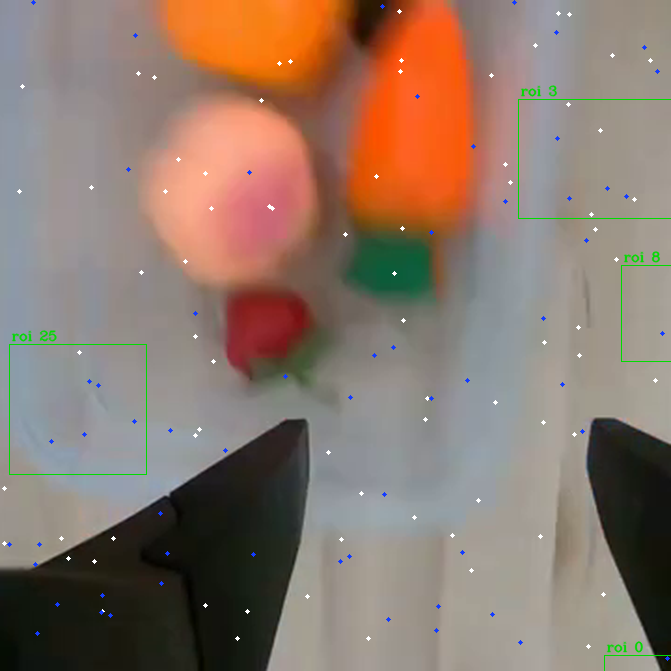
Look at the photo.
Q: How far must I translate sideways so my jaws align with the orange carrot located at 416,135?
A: left 7 millimetres
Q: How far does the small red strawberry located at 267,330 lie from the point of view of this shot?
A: approx. 199 millimetres
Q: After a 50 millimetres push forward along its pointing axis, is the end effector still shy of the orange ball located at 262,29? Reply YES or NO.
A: YES
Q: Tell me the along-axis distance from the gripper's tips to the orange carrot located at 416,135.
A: approx. 90 millimetres
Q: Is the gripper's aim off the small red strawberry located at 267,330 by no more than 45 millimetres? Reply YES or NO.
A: NO
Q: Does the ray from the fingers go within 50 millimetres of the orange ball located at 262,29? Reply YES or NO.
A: NO
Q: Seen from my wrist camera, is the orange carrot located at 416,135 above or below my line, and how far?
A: up 50 millimetres
